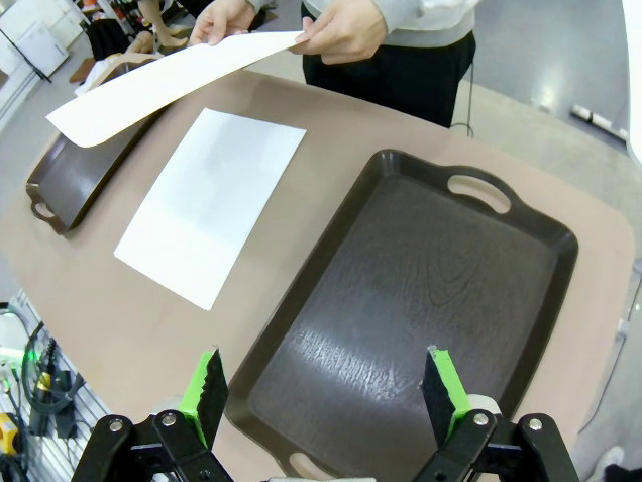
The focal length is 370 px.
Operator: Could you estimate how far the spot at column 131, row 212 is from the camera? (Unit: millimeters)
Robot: 549 mm
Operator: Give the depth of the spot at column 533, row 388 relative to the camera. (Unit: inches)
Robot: 13.3 in
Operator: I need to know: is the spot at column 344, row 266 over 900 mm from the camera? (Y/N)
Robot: N
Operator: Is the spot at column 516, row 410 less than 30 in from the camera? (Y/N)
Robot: Y
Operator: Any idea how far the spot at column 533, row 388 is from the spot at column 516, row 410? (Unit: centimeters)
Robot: 5.3 cm
